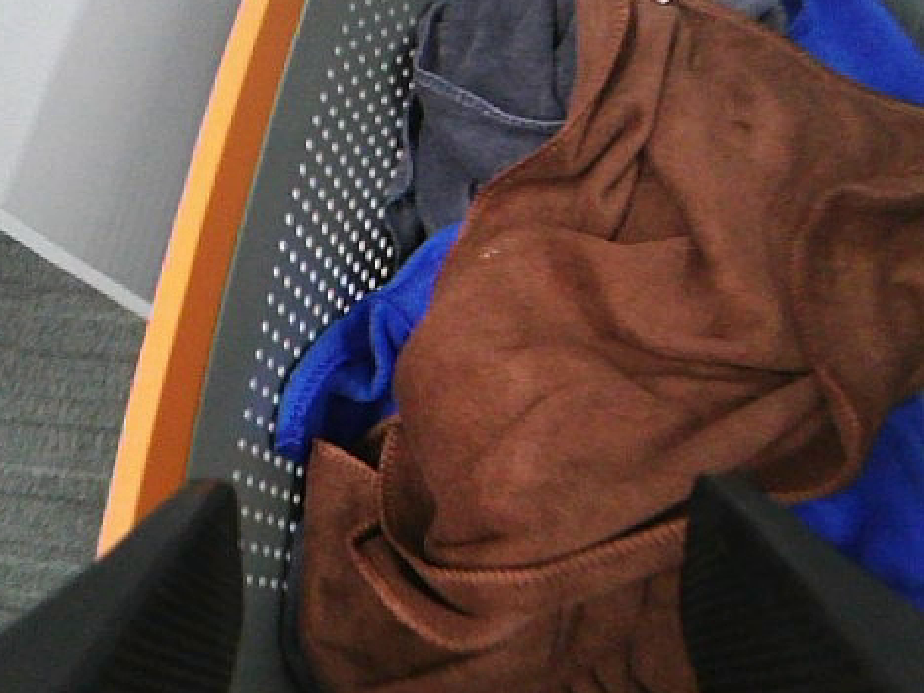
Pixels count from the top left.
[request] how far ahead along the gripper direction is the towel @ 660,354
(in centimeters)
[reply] ~21.1 centimeters
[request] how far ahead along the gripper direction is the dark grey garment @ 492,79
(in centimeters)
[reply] ~30.8 centimeters
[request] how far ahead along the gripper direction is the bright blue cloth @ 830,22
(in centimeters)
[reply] ~32.3 centimeters
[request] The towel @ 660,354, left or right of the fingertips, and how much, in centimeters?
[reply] 7.4 centimeters right
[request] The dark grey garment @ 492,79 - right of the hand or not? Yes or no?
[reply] yes
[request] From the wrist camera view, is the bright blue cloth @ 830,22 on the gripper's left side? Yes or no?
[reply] no
